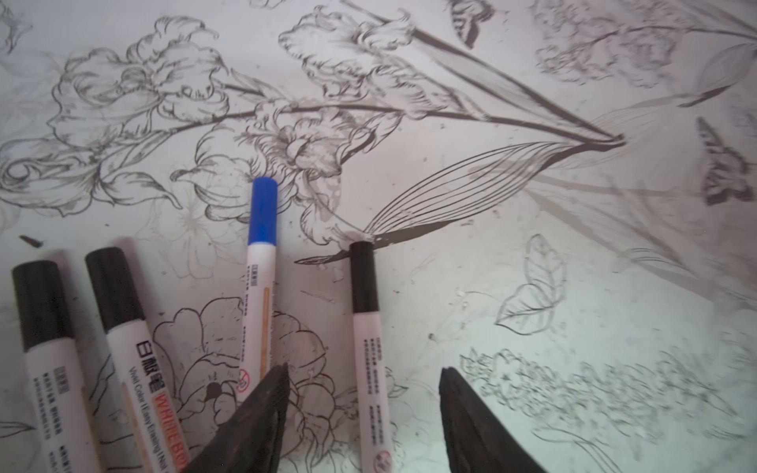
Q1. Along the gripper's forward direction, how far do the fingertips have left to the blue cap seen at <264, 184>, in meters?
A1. 0.075

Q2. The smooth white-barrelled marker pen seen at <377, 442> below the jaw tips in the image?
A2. Yes.

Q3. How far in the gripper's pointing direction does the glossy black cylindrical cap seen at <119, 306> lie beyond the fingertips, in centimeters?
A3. 2.9

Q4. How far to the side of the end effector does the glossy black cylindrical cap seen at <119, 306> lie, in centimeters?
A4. left by 10.4

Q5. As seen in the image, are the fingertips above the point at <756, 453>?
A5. Yes.

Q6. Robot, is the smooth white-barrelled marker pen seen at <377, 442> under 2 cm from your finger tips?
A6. No.

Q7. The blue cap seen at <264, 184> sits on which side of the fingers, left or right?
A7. left

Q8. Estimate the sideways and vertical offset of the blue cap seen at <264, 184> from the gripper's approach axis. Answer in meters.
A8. left by 0.051, up by 0.045

